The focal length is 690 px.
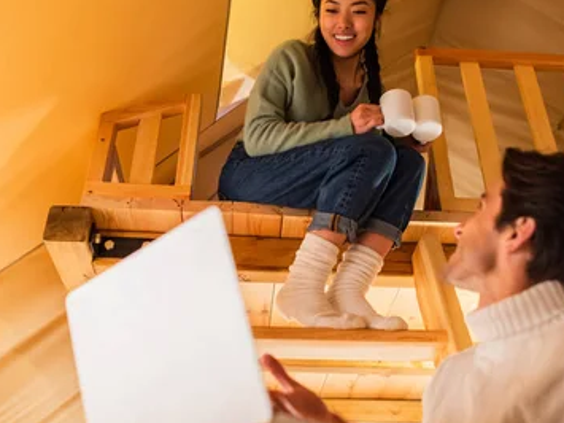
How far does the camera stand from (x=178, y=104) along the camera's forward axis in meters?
2.02

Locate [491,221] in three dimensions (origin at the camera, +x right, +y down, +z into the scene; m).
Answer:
(0.28, 0.01, 0.91)

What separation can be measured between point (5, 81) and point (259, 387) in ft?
3.71

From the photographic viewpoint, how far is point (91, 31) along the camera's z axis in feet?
5.40

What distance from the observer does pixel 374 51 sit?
1.84 m

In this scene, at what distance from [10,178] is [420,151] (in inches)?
40.5

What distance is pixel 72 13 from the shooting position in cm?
156

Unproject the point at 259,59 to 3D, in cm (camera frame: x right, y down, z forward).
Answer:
(-9, -60, 271)

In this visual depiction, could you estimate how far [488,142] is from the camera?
1.97 meters

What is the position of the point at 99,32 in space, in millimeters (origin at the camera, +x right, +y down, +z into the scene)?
(-445, -435, 1672)

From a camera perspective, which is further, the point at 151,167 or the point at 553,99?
the point at 553,99

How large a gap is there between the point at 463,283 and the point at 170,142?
166 centimetres

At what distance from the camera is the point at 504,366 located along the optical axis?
0.78 m

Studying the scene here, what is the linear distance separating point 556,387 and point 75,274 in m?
1.42

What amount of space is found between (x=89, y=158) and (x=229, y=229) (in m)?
0.52

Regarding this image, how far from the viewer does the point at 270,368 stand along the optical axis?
0.83 metres

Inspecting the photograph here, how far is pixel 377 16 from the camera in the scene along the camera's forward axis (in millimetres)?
1797

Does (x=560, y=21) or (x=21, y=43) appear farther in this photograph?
(x=560, y=21)

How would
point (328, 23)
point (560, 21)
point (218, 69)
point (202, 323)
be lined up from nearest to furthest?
point (202, 323)
point (328, 23)
point (218, 69)
point (560, 21)

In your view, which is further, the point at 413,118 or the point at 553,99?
the point at 553,99

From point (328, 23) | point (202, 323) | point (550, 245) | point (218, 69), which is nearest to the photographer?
point (202, 323)

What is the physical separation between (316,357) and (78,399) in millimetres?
1856

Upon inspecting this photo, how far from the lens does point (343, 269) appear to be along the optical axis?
4.91 feet
